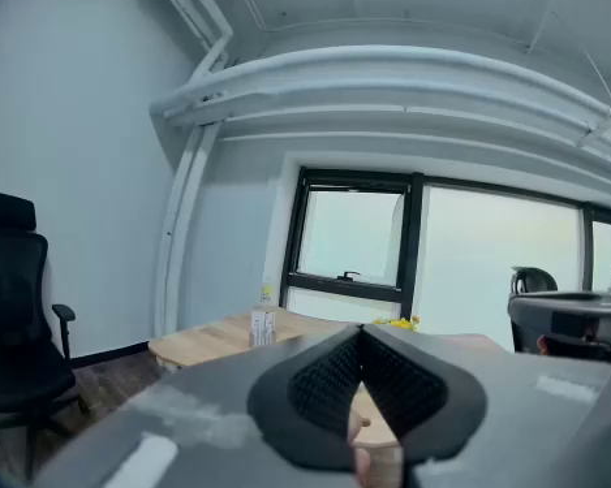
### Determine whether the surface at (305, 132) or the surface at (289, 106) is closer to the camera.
surface at (289, 106)

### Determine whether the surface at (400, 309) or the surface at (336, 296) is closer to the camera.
surface at (400, 309)

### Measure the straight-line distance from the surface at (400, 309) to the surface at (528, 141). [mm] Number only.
1491

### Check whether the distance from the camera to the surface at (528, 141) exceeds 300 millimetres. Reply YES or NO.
YES

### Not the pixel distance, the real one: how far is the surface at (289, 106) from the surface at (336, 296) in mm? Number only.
1317

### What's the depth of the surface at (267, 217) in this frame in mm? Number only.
1319

